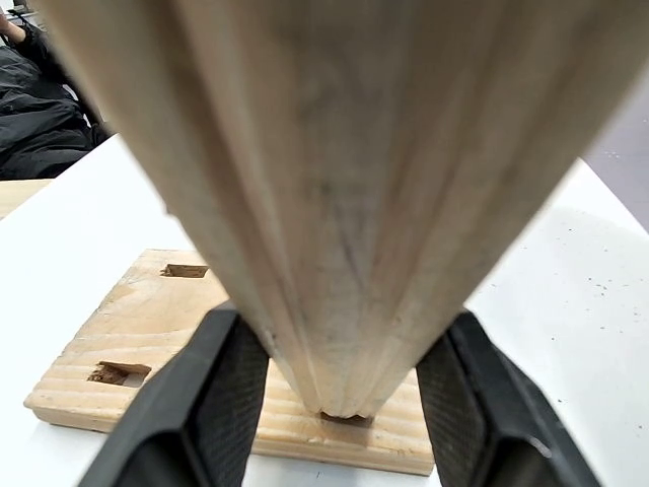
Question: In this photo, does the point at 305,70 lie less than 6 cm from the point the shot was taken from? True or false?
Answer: true

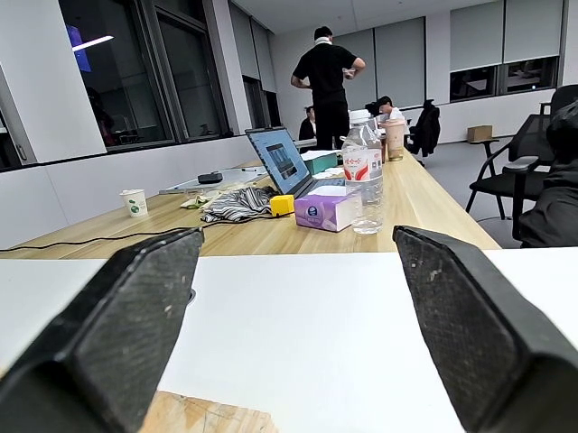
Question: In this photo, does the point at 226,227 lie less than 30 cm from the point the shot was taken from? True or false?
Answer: false

